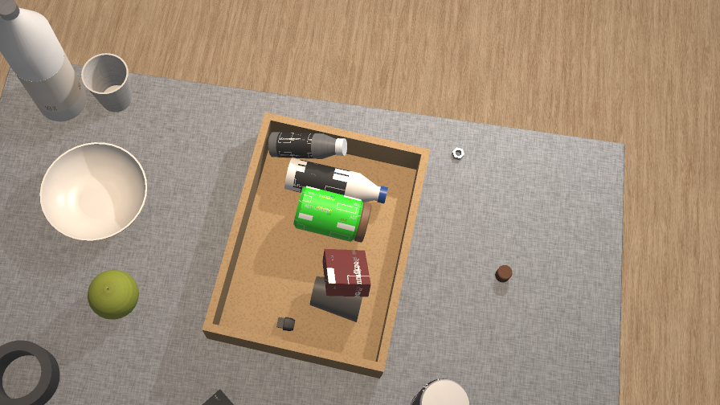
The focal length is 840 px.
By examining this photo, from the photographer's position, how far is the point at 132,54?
8.505 ft

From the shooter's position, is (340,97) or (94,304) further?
(340,97)

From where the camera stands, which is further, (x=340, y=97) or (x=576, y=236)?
(x=340, y=97)

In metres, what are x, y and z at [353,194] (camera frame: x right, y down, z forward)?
(-0.011, -0.015, 1.471)

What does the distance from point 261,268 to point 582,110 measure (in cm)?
149.5

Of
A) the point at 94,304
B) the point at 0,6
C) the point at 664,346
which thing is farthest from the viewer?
the point at 664,346

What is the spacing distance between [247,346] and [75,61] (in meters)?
1.505

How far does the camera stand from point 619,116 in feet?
8.595

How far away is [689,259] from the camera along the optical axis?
8.111ft

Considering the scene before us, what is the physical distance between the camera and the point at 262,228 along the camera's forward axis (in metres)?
1.492

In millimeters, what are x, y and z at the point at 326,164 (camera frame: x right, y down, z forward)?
(-61, -70, 1542)

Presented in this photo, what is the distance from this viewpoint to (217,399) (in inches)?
53.65

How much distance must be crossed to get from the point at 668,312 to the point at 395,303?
1326 mm

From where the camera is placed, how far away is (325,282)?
4.563 ft

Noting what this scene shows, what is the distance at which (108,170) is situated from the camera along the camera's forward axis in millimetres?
1507

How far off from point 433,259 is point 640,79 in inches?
58.37

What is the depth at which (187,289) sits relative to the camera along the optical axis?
4.757 feet
